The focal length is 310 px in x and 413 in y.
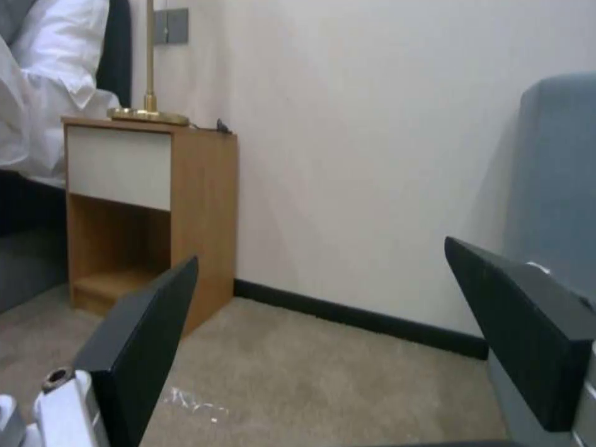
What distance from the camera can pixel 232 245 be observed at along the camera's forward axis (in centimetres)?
108.8

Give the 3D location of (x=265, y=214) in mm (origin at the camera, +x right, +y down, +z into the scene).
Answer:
(-112, -25, 1076)

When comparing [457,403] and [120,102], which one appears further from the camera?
[120,102]

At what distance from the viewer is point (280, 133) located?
3.377 feet

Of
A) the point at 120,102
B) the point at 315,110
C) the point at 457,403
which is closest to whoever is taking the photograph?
the point at 457,403

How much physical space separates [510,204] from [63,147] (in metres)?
1.239

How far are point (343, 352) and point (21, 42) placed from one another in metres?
1.219

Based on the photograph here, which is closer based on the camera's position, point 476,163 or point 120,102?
point 476,163

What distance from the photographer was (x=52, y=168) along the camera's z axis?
874 millimetres

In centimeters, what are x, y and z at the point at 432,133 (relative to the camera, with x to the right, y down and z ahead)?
(38.2, -19.2, 87.8)

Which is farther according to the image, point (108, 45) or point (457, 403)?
point (108, 45)

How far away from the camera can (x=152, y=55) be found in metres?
0.936

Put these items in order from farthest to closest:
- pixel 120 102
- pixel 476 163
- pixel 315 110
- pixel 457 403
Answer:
pixel 120 102 > pixel 315 110 > pixel 476 163 > pixel 457 403

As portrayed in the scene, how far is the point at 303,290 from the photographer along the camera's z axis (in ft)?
3.476

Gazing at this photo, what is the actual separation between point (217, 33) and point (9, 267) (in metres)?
0.835

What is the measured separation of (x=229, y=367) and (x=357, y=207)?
0.510 meters

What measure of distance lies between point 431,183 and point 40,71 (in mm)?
1212

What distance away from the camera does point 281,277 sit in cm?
108.0

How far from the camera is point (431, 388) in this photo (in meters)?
0.771

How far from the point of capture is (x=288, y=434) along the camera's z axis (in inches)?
24.03

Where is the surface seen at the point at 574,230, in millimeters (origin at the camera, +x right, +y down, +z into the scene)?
(580, 11, 646)

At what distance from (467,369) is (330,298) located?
0.419 m

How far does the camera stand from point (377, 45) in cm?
90.1
